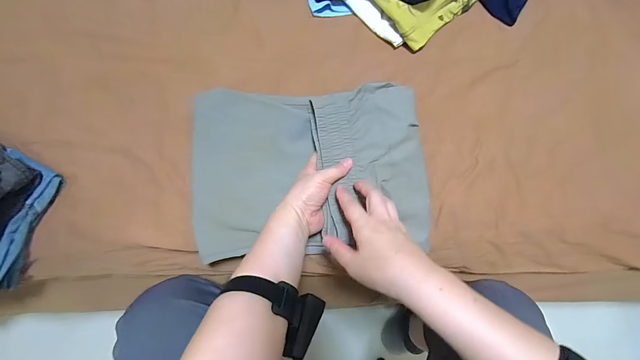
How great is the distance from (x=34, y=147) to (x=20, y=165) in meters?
0.039

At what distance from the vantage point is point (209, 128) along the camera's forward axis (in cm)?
46.7

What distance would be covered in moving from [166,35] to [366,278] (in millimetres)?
483

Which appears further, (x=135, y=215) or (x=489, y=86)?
(x=489, y=86)

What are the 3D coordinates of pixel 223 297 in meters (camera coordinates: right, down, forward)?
(-0.096, 0.117, 0.313)

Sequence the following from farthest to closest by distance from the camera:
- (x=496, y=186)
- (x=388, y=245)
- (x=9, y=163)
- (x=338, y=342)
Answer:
1. (x=338, y=342)
2. (x=496, y=186)
3. (x=9, y=163)
4. (x=388, y=245)

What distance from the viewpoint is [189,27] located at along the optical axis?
516 millimetres

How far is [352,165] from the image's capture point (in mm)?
460

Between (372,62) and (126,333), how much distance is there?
0.533 metres

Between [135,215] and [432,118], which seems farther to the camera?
[432,118]

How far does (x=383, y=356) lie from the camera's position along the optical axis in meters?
0.876

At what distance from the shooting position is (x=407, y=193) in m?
0.468

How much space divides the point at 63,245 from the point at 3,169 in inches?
5.22

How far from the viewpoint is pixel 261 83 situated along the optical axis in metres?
0.499

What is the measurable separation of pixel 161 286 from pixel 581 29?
0.786 metres

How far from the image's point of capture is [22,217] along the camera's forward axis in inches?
17.24

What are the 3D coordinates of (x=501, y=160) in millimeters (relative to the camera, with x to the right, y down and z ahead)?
(297, -32, 516)

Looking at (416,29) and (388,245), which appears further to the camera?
(416,29)

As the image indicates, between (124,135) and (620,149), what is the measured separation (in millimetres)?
779

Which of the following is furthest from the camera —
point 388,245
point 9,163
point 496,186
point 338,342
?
point 338,342

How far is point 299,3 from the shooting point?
1.768 feet

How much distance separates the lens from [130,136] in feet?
1.521

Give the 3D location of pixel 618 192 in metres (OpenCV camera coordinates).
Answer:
(0.486, 0.020, 0.512)
